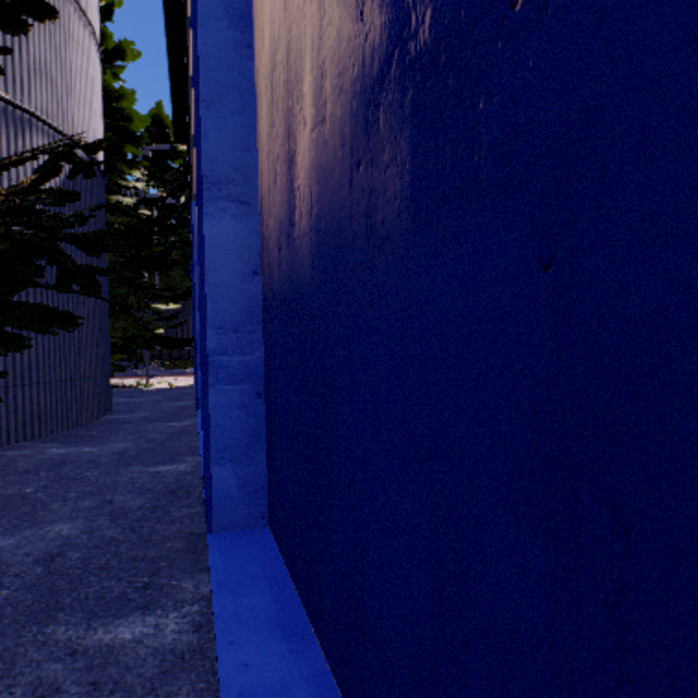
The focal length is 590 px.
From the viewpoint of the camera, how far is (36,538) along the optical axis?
17.0 ft

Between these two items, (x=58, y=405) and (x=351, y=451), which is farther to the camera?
(x=58, y=405)

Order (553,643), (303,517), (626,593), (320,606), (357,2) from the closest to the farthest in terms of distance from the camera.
(626,593) → (553,643) → (357,2) → (320,606) → (303,517)

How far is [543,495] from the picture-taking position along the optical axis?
1.01 metres

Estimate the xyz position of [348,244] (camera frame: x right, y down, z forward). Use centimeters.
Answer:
(0, -39, 225)

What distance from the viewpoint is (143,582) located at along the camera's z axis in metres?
4.10

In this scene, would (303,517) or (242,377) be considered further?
(242,377)

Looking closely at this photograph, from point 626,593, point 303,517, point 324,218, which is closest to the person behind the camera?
point 626,593

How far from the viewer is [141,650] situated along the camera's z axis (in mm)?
3175

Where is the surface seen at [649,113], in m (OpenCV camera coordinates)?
(0.39, -0.31, 0.75)

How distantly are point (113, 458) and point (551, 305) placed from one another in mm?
8782

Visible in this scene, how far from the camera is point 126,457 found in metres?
8.87

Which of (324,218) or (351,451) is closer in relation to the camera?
(351,451)

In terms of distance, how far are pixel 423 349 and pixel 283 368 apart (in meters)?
2.51

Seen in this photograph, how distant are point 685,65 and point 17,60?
1283 centimetres

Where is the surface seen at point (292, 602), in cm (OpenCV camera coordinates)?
(-33, 152, 355)

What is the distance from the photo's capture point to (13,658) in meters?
3.18

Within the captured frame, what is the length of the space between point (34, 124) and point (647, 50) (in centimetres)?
1269

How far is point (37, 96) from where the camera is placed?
11.4m

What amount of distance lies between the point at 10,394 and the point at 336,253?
32.6ft

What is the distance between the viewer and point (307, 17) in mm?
2872

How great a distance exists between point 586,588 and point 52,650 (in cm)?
327

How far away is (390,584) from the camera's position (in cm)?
186
